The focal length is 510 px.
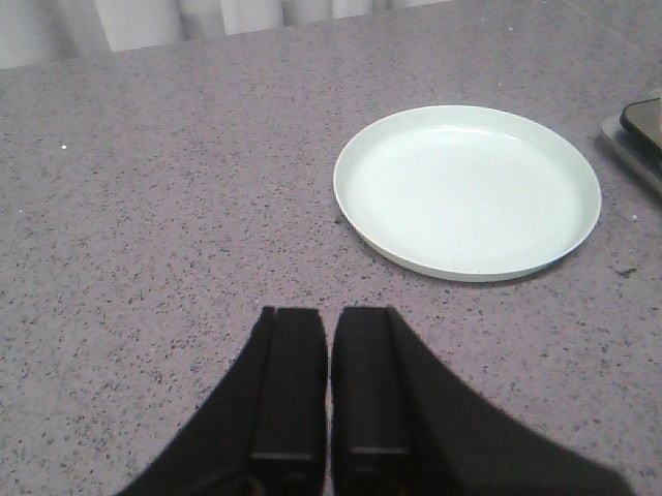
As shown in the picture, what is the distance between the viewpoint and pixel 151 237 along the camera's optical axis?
36.8cm

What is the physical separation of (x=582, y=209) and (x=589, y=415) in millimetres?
146

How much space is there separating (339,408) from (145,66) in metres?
0.55

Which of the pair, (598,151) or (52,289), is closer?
(52,289)

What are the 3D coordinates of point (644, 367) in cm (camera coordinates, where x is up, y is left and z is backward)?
(-7.7, -16.8, -27.5)

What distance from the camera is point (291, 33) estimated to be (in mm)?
595

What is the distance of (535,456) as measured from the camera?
65 mm

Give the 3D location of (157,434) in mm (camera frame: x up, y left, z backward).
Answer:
(-108, 90, -264)

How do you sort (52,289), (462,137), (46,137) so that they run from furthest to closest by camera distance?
(46,137) → (462,137) → (52,289)

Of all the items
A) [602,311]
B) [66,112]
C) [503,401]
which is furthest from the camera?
[66,112]

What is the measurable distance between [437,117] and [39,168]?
13.37 inches

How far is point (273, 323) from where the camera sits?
10.5 centimetres

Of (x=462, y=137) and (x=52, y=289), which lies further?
(x=462, y=137)

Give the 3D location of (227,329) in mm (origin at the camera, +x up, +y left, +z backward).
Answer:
(-63, 63, -308)

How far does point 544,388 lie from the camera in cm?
27.0

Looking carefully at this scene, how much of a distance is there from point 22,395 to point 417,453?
0.29m

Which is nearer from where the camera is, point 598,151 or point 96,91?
point 598,151

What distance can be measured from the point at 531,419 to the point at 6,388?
0.937 feet

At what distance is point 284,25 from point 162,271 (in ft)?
1.36

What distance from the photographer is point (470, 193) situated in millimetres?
377

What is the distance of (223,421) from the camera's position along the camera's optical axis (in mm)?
75

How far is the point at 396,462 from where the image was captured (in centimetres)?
7.5

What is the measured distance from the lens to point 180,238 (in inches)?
14.37
